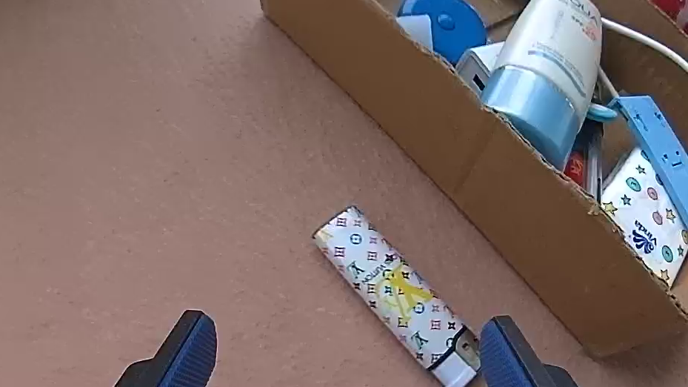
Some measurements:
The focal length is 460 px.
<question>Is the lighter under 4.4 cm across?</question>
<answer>yes</answer>
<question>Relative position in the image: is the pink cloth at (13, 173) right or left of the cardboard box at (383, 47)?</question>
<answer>left</answer>
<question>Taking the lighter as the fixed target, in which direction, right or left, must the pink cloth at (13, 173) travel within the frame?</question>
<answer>right</answer>
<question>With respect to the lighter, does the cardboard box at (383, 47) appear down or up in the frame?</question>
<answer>up</answer>
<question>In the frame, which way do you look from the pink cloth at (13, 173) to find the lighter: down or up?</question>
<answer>down</answer>
